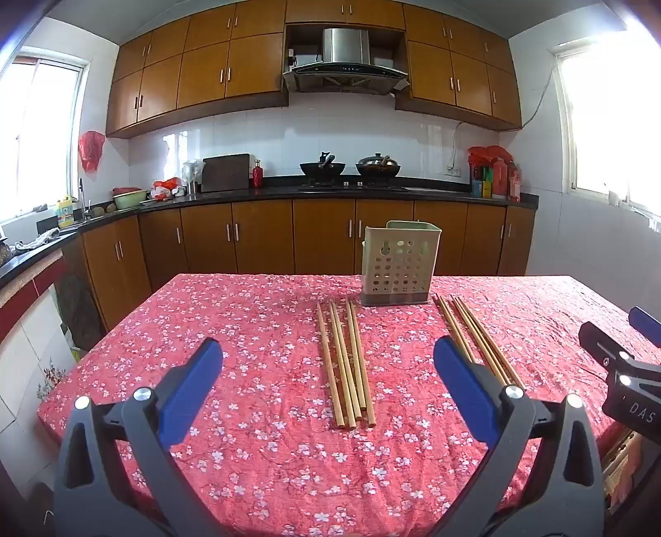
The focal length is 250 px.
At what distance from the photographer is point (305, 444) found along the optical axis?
0.198 meters

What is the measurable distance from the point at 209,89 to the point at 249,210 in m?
1.016

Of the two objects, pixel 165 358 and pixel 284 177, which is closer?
pixel 165 358

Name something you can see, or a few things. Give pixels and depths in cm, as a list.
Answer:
- utensil holder [395,269]: 43.5 cm
- red floral tablecloth [256,450]: 18.6 cm

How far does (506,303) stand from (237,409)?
534mm

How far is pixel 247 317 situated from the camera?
41.5 cm

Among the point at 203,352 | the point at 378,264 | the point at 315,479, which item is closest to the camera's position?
the point at 203,352

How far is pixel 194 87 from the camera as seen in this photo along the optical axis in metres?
1.313

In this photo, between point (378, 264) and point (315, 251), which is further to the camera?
point (315, 251)

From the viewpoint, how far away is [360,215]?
154.1 centimetres

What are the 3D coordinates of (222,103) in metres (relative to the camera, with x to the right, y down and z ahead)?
(-0.803, -1.249, 1.490)

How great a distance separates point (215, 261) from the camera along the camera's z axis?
1.581m

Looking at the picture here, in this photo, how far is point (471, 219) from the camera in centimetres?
158.0

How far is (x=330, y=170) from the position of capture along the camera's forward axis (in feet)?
5.249

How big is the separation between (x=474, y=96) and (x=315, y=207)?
1607 mm

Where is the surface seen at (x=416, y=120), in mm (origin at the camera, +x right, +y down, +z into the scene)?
(752, -1296, 1845)

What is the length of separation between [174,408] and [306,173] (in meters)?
1.776

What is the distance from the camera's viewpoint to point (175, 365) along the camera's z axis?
28.3cm
